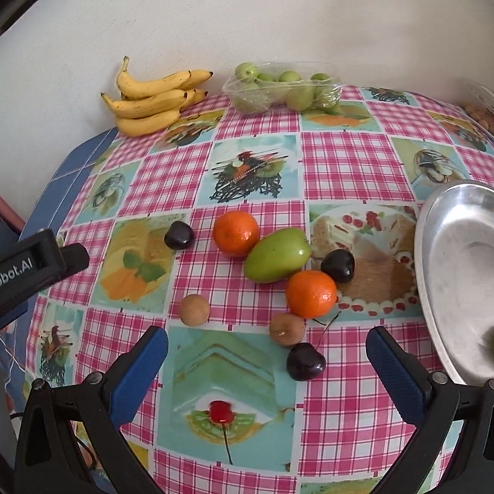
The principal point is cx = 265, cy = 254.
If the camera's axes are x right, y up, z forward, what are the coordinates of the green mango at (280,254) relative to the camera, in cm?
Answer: [1.1, 0.5, 17.3]
